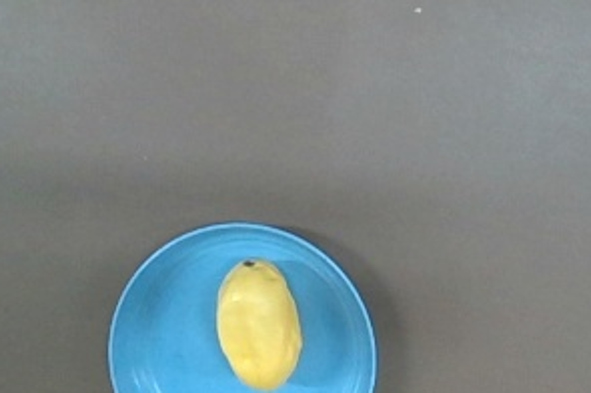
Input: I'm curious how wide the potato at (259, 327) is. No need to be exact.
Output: Approximately 55 mm.
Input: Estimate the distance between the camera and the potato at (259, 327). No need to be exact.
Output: Looks like 516 mm.
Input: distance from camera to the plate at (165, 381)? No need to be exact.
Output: I'd say 578 mm.
